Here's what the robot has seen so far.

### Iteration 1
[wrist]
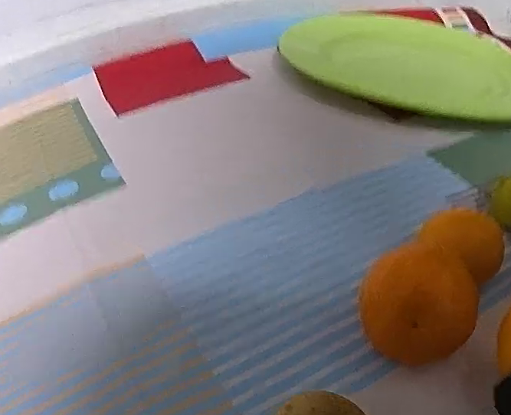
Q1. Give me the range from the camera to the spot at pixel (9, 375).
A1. 6.1 inches


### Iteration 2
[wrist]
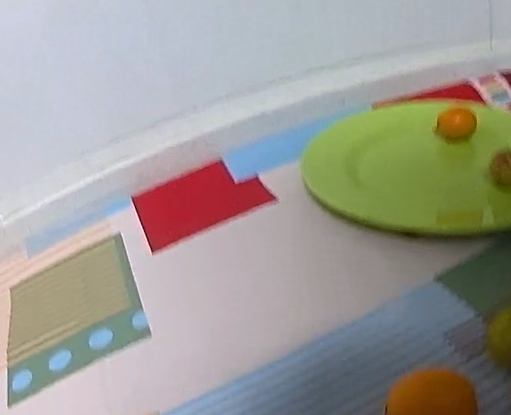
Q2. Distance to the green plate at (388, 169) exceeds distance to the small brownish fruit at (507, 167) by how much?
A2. 2.5 inches

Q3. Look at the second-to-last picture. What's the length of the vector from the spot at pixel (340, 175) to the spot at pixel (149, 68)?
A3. 7.7 inches

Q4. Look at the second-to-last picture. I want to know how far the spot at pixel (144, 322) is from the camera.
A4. 6.8 inches


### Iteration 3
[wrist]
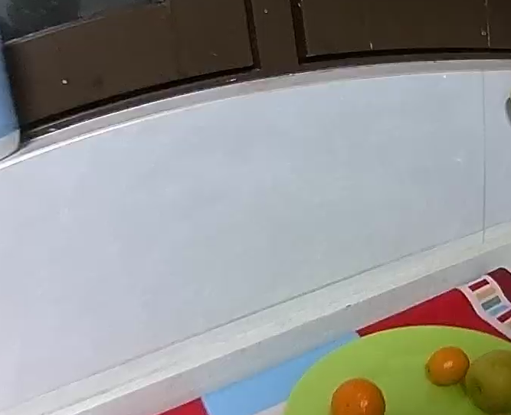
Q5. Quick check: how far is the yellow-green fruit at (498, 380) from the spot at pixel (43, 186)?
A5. 14.1 inches

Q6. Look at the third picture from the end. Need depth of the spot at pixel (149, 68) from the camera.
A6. 14.1 inches

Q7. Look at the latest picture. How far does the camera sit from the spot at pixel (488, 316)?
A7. 16.7 inches

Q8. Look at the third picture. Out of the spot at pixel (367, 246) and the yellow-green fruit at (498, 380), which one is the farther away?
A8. the spot at pixel (367, 246)

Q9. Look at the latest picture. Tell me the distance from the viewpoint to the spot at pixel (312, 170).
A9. 15.7 inches

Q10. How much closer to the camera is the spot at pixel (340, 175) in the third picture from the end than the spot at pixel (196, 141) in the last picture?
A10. 4.3 inches

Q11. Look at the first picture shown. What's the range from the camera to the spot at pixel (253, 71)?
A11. 14.3 inches

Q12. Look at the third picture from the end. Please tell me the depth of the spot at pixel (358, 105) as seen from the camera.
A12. 12.4 inches

